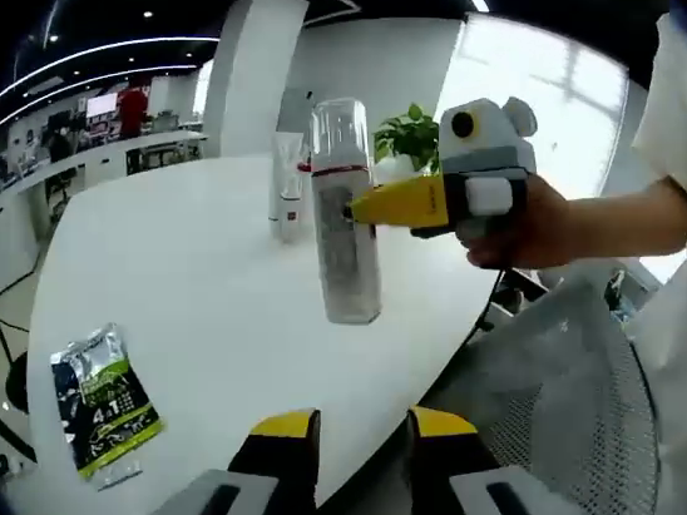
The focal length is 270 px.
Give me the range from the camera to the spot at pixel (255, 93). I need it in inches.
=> About 92.9 in from the camera.
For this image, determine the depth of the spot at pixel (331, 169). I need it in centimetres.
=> About 12.6 cm from the camera.
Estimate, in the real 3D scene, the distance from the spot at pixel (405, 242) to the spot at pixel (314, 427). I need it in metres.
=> About 0.492 m.
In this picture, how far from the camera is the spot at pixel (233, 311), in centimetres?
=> 28.7 cm.
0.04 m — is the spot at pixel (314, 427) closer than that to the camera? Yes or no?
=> No
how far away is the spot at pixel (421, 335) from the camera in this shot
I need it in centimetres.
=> Close to 30.8 cm.
